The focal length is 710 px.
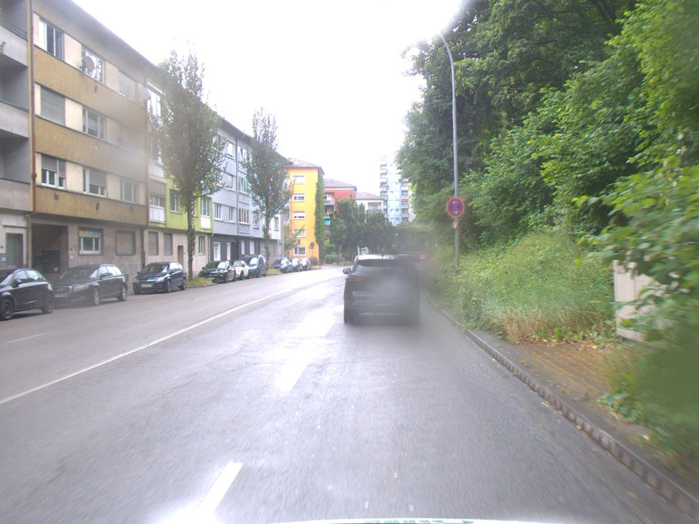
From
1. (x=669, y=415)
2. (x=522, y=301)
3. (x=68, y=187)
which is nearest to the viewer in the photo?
(x=669, y=415)

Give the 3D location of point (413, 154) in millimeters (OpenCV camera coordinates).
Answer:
(3450, -5484, 37752)

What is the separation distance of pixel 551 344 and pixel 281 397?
5.24m

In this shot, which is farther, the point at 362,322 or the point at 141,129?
the point at 141,129

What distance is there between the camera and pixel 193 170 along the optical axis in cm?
4229

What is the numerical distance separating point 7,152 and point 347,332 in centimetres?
2193

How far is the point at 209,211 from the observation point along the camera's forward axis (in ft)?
197

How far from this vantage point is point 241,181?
2778 inches

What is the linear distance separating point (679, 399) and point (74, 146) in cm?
3396

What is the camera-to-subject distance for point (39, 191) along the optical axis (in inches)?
1240

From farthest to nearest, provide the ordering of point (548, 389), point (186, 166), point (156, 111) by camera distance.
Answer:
point (156, 111), point (186, 166), point (548, 389)

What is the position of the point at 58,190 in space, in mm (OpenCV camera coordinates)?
(-13427, -3158, 33252)

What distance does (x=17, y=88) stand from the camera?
3028 cm

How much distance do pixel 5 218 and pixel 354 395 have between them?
25430mm

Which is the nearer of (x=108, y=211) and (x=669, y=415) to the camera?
(x=669, y=415)

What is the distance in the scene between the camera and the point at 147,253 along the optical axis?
149ft

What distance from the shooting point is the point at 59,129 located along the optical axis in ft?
109

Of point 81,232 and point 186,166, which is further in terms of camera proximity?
point 186,166

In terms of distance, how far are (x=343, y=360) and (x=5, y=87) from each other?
1006 inches

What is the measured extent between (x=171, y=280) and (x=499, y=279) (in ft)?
72.9

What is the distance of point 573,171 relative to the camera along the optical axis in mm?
16480

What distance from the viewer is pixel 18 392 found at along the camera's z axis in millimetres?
8551

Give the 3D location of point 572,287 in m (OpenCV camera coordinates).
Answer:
(4.30, 0.46, 13.45)
